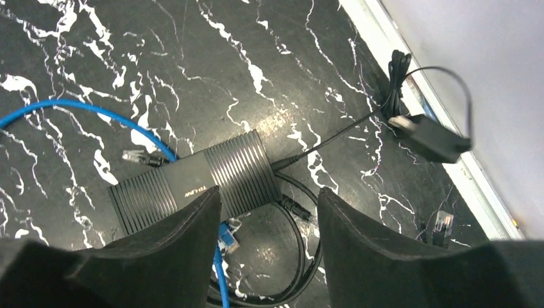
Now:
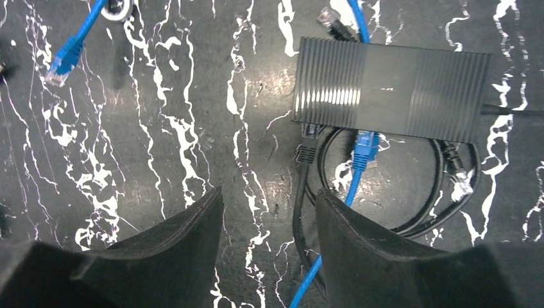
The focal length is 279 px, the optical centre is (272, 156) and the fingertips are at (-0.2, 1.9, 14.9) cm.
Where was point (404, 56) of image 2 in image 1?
[194, 161]
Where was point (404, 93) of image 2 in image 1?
[210, 187]
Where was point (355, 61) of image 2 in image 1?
[160, 183]
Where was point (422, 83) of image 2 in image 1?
[218, 174]
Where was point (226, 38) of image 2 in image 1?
[65, 208]
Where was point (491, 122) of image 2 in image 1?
[305, 162]
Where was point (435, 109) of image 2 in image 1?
[241, 187]
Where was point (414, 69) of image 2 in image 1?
[207, 167]
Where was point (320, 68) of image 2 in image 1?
[137, 201]
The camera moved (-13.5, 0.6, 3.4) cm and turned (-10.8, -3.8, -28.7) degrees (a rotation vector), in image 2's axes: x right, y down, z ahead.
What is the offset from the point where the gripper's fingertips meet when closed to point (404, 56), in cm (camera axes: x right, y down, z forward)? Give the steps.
In image 1: (194, 161)
Lens distortion: small
Without the rotation = (194, 161) rotated by (10.8, 3.8, 28.7) degrees = (231, 76)
Shift in x = 231 - 404 = -173 px
Pixels from centre = 231 - 272 = -41 px
Depth = (focal length · move right - pixels from centre · move ahead) / shift = (279 · (-13.5) - (-41) · 3.4) / (-173) = (-3766.5 - (-139.4)) / (-173) = -3627.1 / (-173) = 21.0 cm
Right of the camera ≈ 10.0 cm
Down from the camera ≈ -7.7 cm
Offset = (right, down, depth) - fingertips = (10.0, -7.7, 21.0) - (-0.2, 1.9, 14.9) = (10.2, -9.6, 6.1) cm
Between the fingers? no
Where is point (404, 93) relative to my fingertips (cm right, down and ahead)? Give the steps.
In image 1: (210, 187)
Lens distortion: small
Without the rotation = (210, 187) rotated by (10.8, 3.8, 28.7) degrees = (234, 107)
Shift in x = 234 - 404 = -170 px
Pixels from centre = 234 - 272 = -38 px
Depth = (focal length · move right - pixels from centre · move ahead) / shift = (279 · (-13.5) - (-38) · 3.4) / (-170) = (-3766.5 - (-129.2)) / (-170) = -3637.3 / (-170) = 21.4 cm
Right of the camera = (x - centre x) · depth / focal length = (404 - 272) · 21.4 / 279 = 10.1 cm
Down from the camera = (y - centre y) · depth / focal length = (93 - 156) · 21.4 / 279 = -4.8 cm
Offset = (right, down, depth) - fingertips = (10.1, -4.8, 21.4) - (-0.2, 1.9, 14.9) = (10.3, -6.7, 6.5) cm
Between the fingers? no
